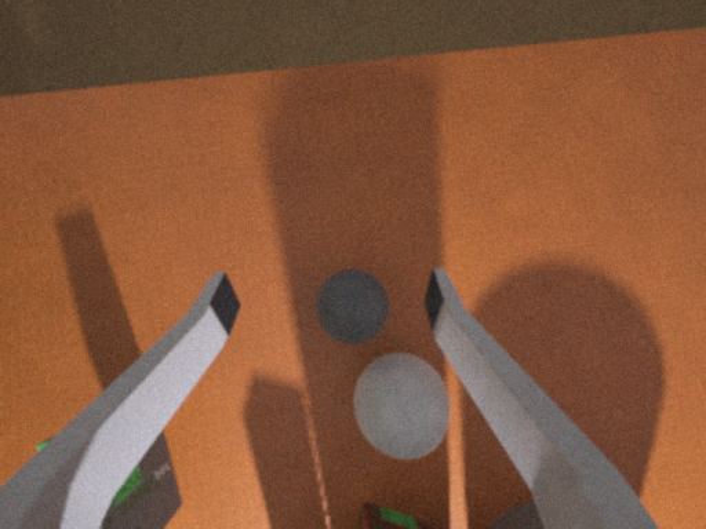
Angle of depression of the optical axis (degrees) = 84
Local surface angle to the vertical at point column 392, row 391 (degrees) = 53
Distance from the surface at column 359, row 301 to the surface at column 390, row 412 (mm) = 70
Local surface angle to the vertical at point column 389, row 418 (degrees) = 65
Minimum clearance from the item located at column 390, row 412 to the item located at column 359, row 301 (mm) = 15
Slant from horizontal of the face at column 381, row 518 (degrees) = 90
